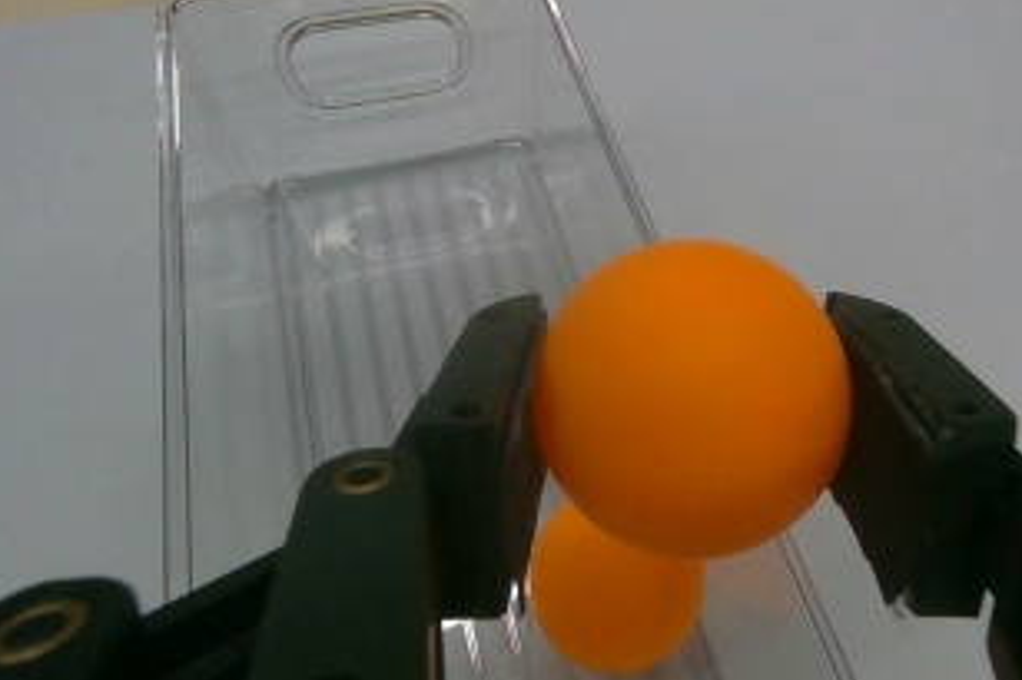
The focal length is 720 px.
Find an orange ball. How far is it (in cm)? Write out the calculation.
Position in the image: (695, 366)
Opposite edges: (691, 243), (691, 555)
Span in the image = 555 − 243 = 312 px
True span ≈ 3.4 cm
Distance = focal length × true span ÷ span in the image = 720 × 3.4 ÷ 312 = 7.8 cm
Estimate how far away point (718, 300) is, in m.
0.075
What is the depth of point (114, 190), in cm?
24.6
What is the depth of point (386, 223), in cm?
24.4
